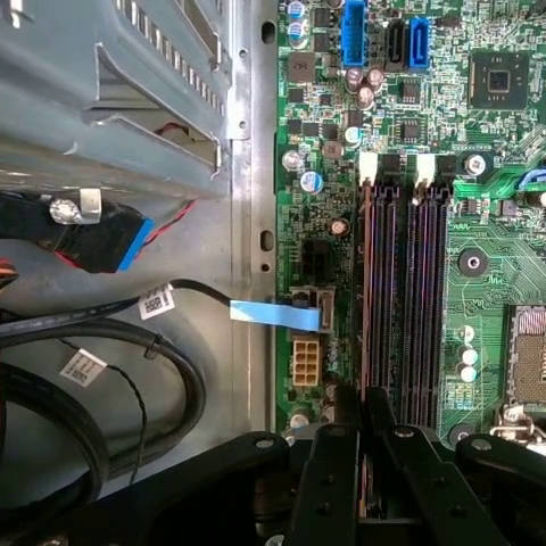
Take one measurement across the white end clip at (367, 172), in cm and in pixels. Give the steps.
Physical size ≈ 1.2 cm
Opposite edges: (367, 152), (367, 185)
Apparent size = 185 − 152 = 33 px
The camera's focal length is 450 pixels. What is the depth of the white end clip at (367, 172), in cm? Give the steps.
Distance = focal length × physical size ÷ apparent size = 450 × 1.2 ÷ 33 = 16.4 cm
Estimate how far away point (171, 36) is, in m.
0.11
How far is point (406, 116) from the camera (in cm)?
17.6
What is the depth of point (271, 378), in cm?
19.7
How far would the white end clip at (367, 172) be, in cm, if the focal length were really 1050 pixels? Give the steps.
Distance = focal length × physical size ÷ apparent size = 1050 × 1.2 ÷ 33 = 38.2 cm
